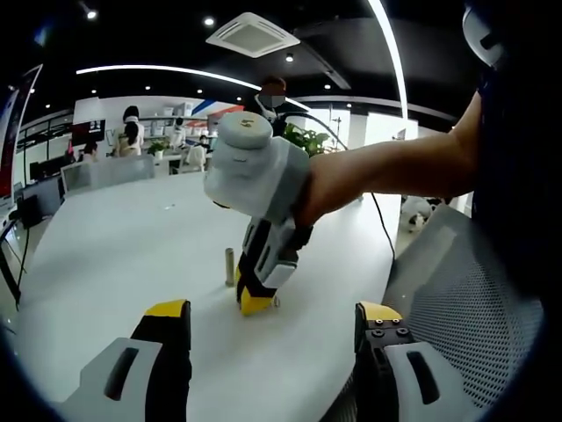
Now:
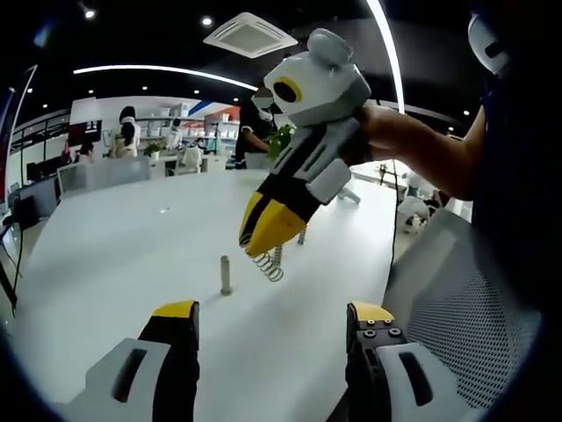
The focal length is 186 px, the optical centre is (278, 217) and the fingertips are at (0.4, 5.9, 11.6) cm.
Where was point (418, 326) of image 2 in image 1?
[419, 320]
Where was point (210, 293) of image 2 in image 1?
[214, 285]
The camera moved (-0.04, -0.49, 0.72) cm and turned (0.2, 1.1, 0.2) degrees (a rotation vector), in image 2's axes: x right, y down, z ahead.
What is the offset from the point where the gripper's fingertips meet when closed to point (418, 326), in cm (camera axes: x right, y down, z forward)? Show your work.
Same point in image 1: (419, 320)
Lens distortion: too large to triangulate
Depth by eye ≈ 15.1 cm
Right of the camera ≈ 17.4 cm
Down from the camera ≈ 13.6 cm
From the fingertips = (right, down, depth) − fingertips = (17.4, 13.6, 15.1) − (0.4, 5.9, 11.6) = (17.0, 7.7, 3.5) cm
Between the fingers? no
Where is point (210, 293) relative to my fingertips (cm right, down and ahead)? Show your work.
Same point in image 1: (214, 285)
Lens distortion: too large to triangulate
Depth by eye ≈ 23.4 cm
Right of the camera ≈ -9.5 cm
Down from the camera ≈ 10.7 cm
From the fingertips = (right, down, depth) − fingertips = (-9.5, 10.7, 23.4) − (0.4, 5.9, 11.6) = (-9.9, 4.8, 11.8) cm
Between the fingers? no
